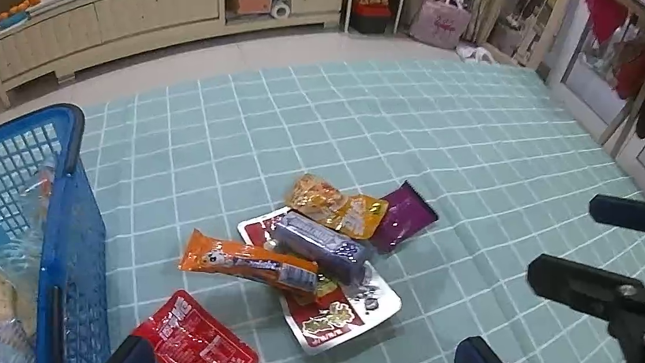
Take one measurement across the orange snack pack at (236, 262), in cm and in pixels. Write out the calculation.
Real size ≈ 9.6 cm
Opposite edges: (186, 249), (316, 284)
Size in the image = √((316 - 186)² + (284 - 249)²) = 135 px
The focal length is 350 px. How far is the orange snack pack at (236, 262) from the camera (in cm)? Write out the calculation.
Distance = focal length · real size / size in the image = 350 · 9.6 / 135 = 24.9 cm
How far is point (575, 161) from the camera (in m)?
0.41
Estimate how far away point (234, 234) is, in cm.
29.9
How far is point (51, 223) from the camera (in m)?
0.15
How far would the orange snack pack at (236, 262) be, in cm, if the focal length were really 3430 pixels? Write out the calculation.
Distance = focal length · real size / size in the image = 3430 · 9.6 / 135 = 243.9 cm
